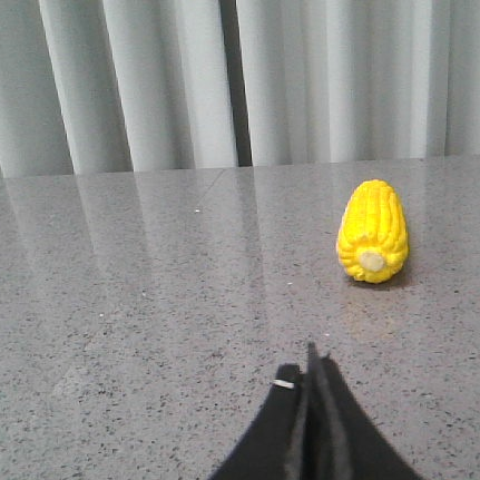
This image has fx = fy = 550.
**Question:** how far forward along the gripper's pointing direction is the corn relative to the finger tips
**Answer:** 0.258 m

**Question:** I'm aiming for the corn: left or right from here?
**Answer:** right

